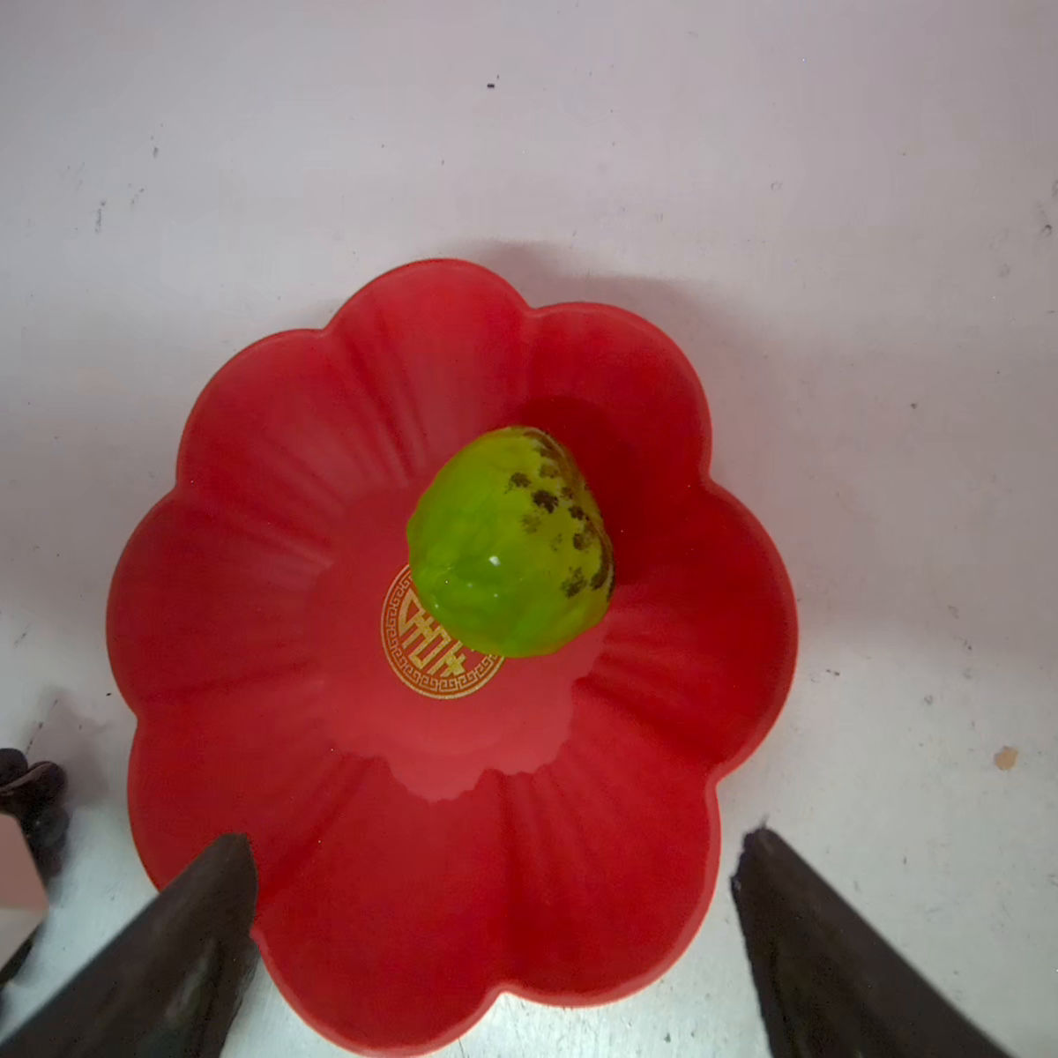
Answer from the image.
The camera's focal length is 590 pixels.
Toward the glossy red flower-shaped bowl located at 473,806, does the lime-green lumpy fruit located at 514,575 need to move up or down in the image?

down

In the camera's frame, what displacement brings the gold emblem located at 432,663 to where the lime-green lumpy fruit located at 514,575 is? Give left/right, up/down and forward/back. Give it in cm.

3.3 cm right; 4.1 cm up; 7.5 cm back

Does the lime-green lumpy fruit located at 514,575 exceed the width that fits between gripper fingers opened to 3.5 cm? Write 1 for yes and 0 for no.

1

